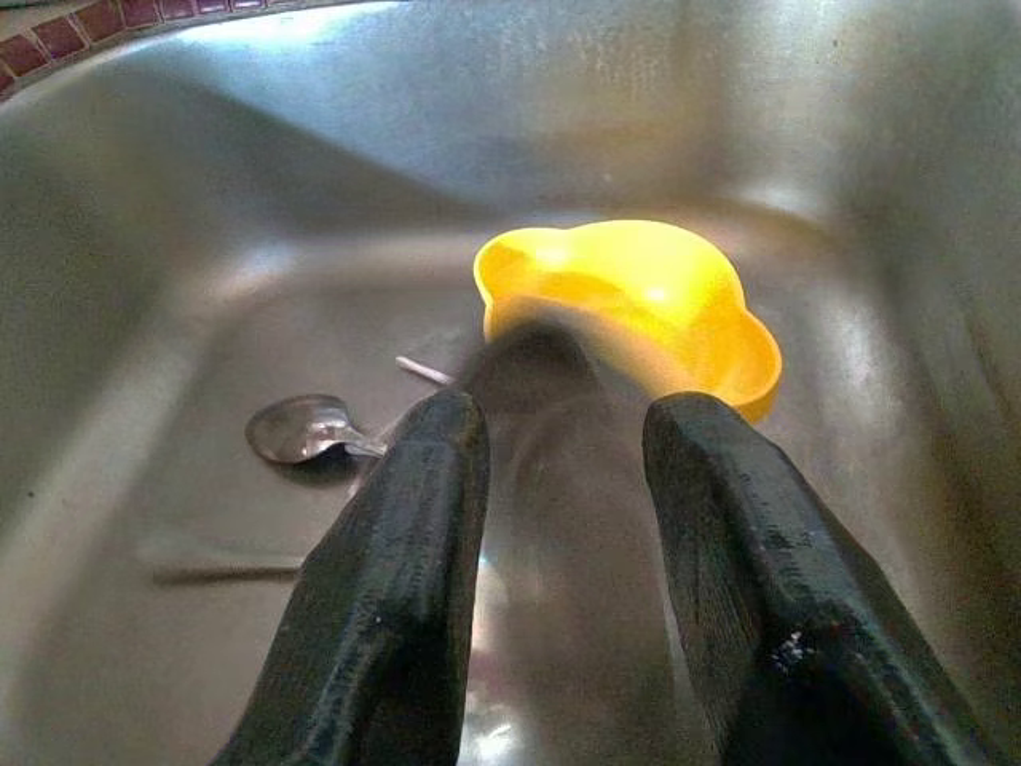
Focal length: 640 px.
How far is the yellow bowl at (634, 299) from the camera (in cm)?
28.2
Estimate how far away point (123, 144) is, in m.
0.311
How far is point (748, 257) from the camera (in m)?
0.297
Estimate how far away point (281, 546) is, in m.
0.277
